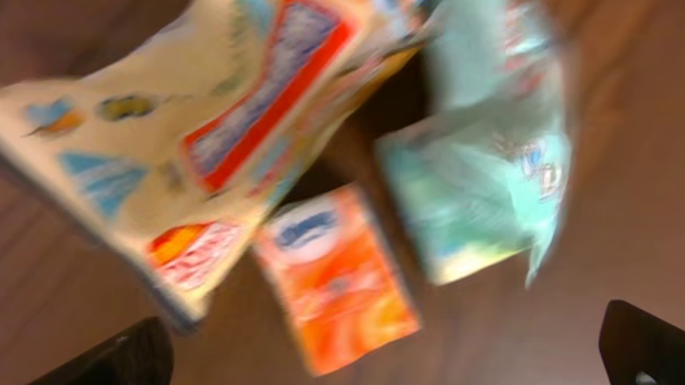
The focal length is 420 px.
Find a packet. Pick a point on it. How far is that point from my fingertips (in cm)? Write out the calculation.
Where the fingertips would meet: at (376, 349), depth ≈ 9.5 cm
Packet: at (322, 255), depth ≈ 18.4 cm
Forward = object depth − fingertip depth = 18.4 − 9.5 = 8.9 cm
Right of the fingertips ≈ -2.4 cm
Down from the fingertips ≈ -0.9 cm
Distance = √(forward² + right² + down²) = √(8.9² + (-2.4)² + (-0.9)²) = 9.3 cm
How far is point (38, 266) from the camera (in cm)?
20.9
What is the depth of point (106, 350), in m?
0.08
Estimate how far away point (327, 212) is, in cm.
18.4
